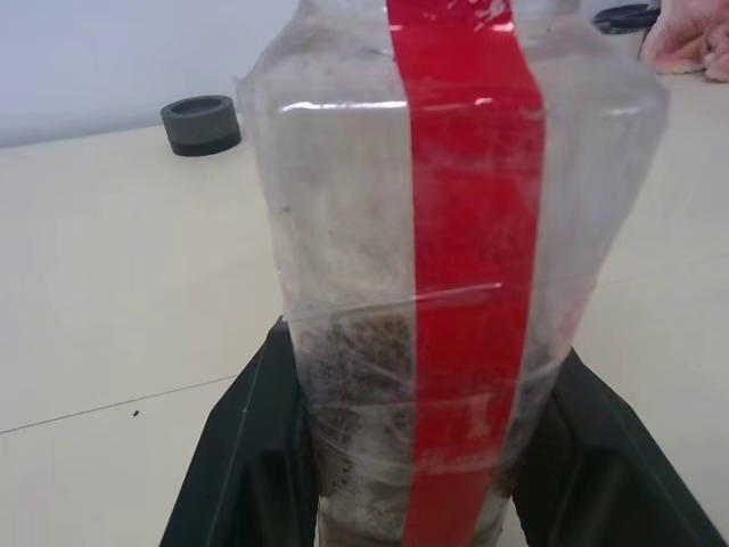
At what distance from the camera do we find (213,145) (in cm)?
40.7

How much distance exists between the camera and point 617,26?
50.5cm

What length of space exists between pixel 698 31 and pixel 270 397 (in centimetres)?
63.6

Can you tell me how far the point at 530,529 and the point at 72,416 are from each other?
0.185 metres

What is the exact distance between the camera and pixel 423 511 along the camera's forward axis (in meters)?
0.065

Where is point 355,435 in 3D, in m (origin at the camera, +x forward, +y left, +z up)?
(0.061, 0.002, -0.022)

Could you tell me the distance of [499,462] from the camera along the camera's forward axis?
0.064 metres

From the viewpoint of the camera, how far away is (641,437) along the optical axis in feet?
0.206

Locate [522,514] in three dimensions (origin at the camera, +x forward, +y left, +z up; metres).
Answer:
(0.069, -0.022, -0.037)

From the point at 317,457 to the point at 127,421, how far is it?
0.146 metres

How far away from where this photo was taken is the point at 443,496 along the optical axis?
0.064m

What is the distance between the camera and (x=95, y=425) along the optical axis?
6.94 inches

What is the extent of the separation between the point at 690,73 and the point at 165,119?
569mm

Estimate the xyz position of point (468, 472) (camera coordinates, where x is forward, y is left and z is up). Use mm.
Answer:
(63, -13, -28)

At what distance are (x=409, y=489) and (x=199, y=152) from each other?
1.332 feet

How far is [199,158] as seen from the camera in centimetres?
40.8

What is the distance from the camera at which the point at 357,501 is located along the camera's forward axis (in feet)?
0.216
